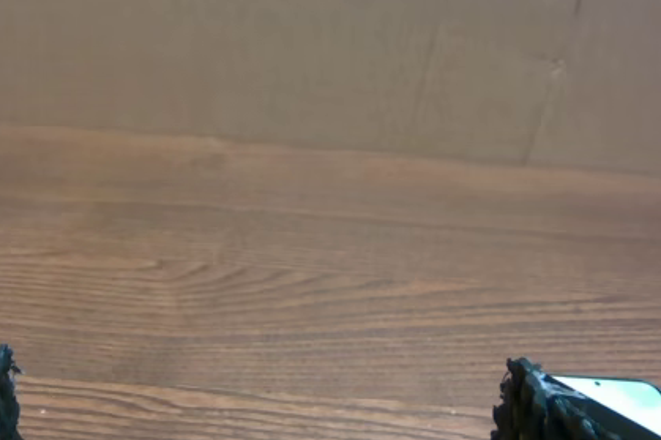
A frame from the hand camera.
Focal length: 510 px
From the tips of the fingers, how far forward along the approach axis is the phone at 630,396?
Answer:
around 15.4 cm
